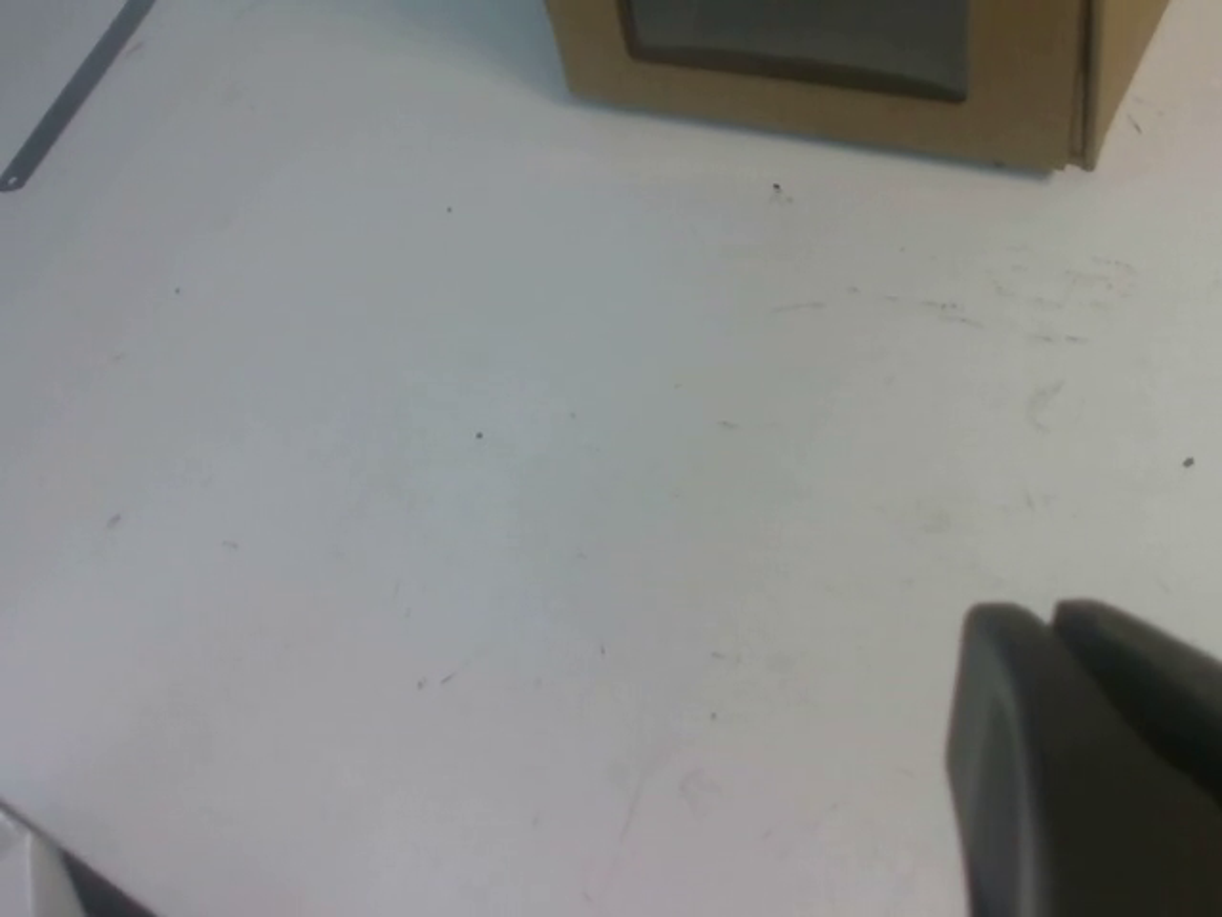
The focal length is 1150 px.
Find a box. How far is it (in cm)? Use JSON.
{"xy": [1016, 85], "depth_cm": 49.5}
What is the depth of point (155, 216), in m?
0.73
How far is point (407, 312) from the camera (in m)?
0.61
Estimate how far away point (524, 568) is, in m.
0.50
